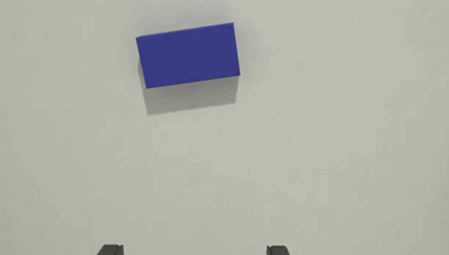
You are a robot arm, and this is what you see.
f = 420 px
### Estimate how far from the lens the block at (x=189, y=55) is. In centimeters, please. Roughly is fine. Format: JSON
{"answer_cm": 35}

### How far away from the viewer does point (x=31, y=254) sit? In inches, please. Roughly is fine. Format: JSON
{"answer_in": 17}

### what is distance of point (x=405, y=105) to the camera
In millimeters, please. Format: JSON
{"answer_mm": 382}

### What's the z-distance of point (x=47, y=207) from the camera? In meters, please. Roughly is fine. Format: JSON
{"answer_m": 0.42}

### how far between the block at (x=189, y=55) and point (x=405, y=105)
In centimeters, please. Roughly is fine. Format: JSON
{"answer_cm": 20}

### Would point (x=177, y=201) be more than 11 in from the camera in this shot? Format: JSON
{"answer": true}

